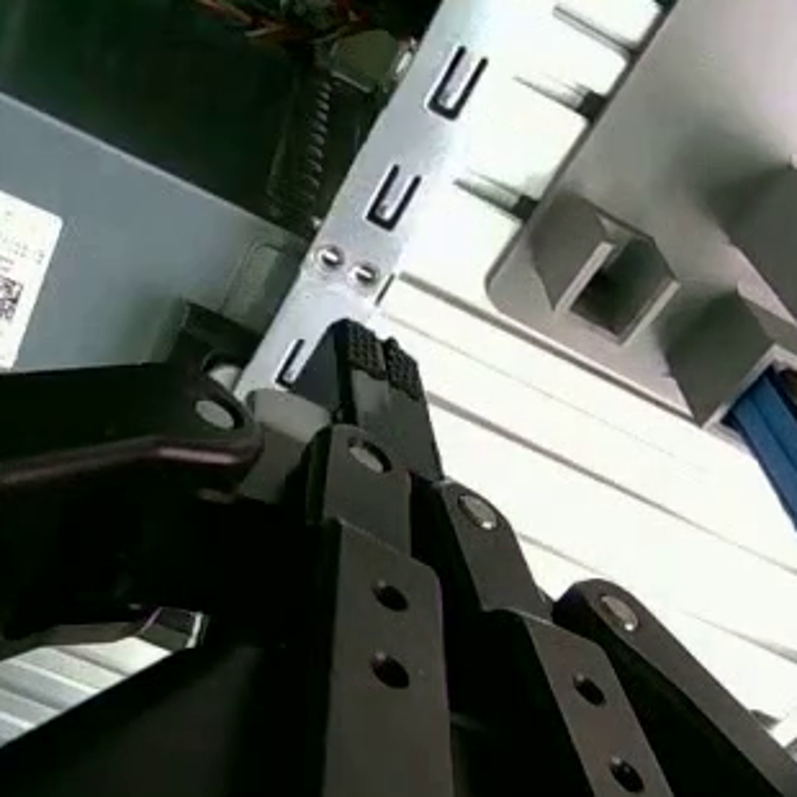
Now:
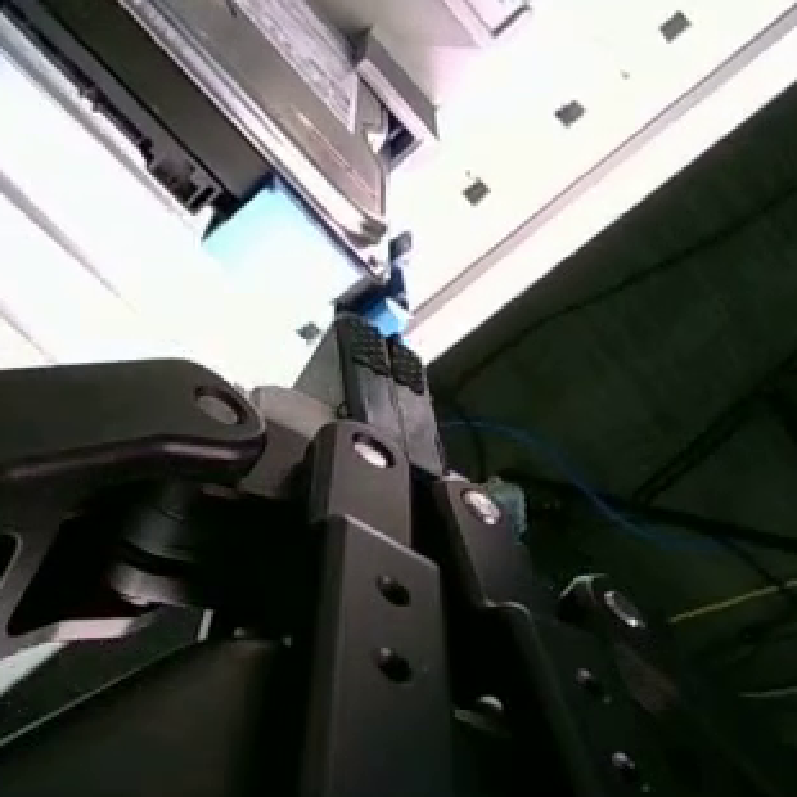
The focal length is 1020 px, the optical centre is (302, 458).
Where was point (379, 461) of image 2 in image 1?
moved
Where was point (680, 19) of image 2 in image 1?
out of view
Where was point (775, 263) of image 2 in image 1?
out of view
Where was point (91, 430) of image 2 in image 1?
on the gripper
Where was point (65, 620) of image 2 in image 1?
on the gripper
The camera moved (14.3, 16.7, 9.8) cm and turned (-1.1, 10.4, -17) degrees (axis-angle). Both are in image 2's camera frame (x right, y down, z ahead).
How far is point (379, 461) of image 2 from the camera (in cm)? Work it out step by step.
Match in image 1: it moved, so can't triangulate
Depth ≈ 12.5 cm
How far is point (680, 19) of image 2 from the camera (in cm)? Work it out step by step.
Match in image 1: out of view, so can't triangulate
Depth ≈ 32.0 cm
